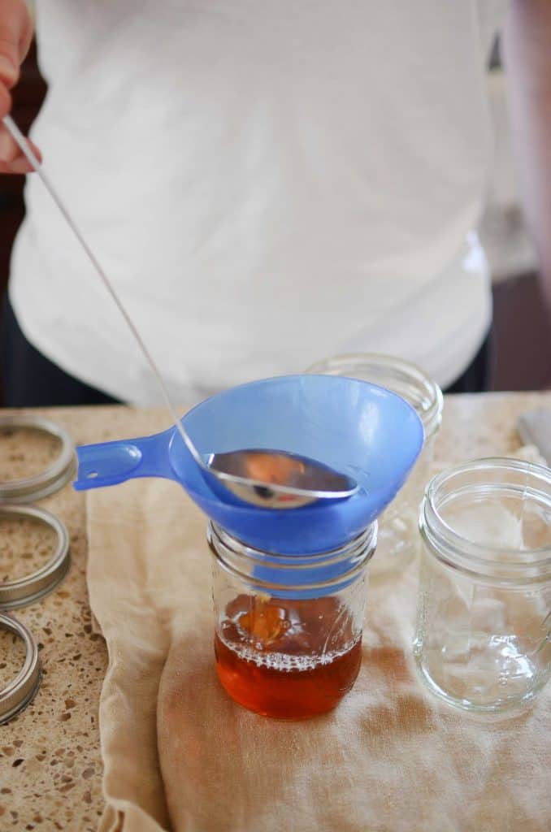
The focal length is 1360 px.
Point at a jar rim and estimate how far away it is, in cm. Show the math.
Pixel: (293, 565)
Edge pixels: (216, 560), (365, 566)
Apparent size = √((365 − 216)² + (566 − 560)²) = 149 px
Real size ≈ 7.7 cm
Depth = focal length × real size ÷ apparent size = 1360 × 7.7 ÷ 149 = 70.3 cm
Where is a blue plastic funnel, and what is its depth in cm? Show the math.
Pixel: (279, 425)
Edge pixels: (80, 468), (422, 445)
Apparent size = √((422 − 80)² + (468 − 445)²) = 343 px
Real size ≈ 17.9 cm
Depth = focal length × real size ÷ apparent size = 1360 × 17.9 ÷ 343 = 71.0 cm
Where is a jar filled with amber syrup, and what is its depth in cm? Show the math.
Pixel: (288, 622)
Edge pixels: (282, 717), (294, 554)
Apparent size = √((294 − 282)² + (717 − 554)²) = 163 px
Real size ≈ 8.8 cm
Depth = focal length × real size ÷ apparent size = 1360 × 8.8 ÷ 163 = 73.4 cm
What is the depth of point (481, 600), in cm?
79.1
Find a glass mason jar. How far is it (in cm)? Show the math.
Pixel: (431, 419)
Edge pixels: (388, 356), (408, 562)
Apparent size = √((408 − 388)² + (562 − 356)²) = 207 px
Real size ≈ 13.4 cm
Depth = focal length × real size ÷ apparent size = 1360 × 13.4 ÷ 207 = 88.0 cm
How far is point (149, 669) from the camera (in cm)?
76.4
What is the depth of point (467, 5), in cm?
94.6
